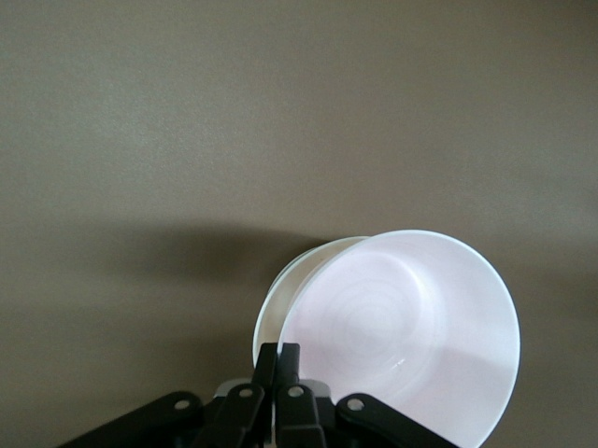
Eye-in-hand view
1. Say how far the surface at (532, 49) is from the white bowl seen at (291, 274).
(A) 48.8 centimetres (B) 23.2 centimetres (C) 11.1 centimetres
B
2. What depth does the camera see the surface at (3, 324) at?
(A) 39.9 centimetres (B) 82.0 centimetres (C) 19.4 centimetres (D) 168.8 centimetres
C
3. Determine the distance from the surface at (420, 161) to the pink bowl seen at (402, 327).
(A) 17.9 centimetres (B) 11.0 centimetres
B
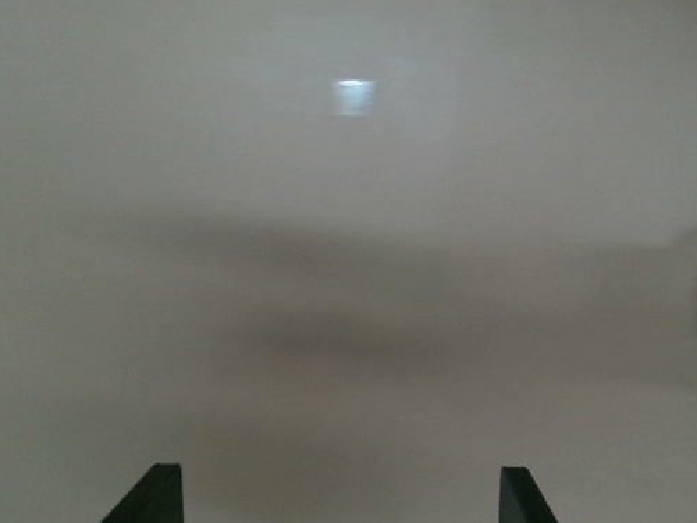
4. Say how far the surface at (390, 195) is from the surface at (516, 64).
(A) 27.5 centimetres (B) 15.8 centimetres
B
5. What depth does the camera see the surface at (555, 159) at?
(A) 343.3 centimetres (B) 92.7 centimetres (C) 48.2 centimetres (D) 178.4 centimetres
C
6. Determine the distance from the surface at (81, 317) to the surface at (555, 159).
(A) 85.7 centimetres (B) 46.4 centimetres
B
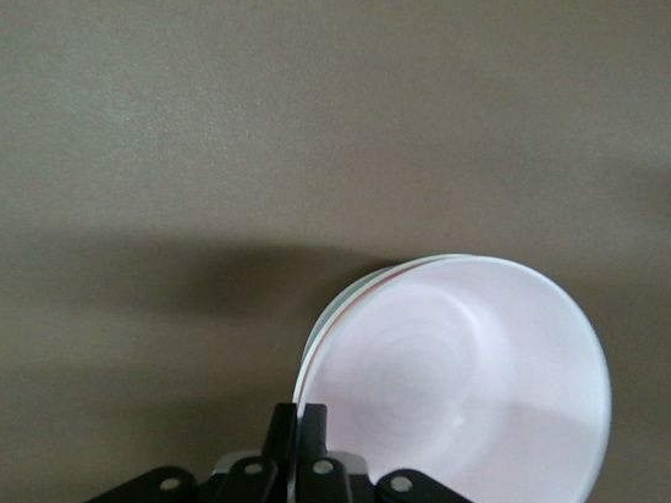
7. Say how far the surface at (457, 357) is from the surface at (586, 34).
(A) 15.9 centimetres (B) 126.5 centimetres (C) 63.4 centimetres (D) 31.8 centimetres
A
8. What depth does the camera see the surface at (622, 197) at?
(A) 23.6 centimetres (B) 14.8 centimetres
A
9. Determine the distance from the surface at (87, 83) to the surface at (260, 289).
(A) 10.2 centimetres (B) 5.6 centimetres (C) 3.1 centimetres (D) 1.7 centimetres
A
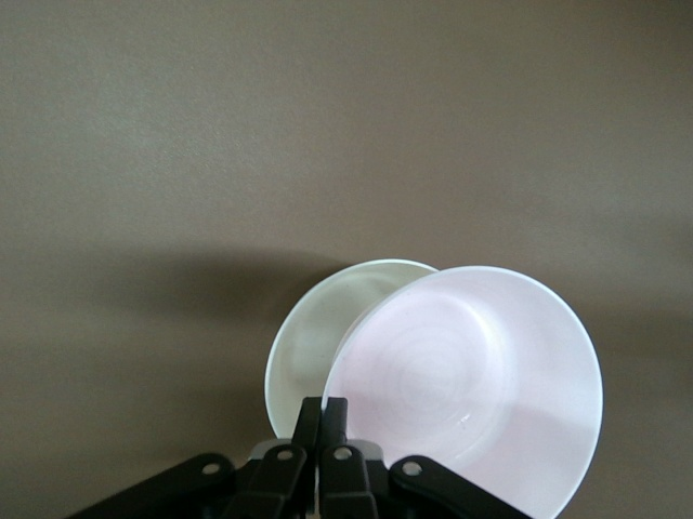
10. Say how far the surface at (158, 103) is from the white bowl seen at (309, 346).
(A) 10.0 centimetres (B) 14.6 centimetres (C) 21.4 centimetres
B
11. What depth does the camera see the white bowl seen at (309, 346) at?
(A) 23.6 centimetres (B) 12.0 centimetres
A
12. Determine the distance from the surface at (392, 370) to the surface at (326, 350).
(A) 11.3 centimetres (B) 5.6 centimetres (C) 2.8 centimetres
B
